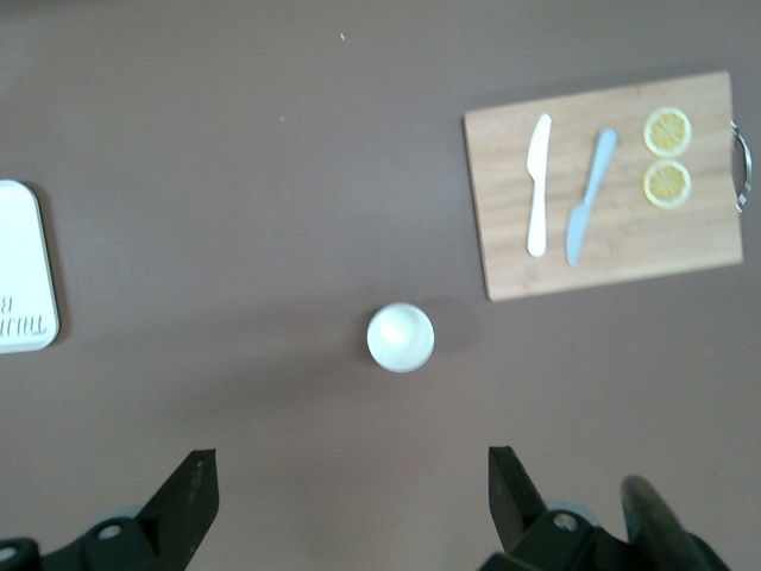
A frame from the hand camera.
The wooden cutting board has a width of 0.331 m.
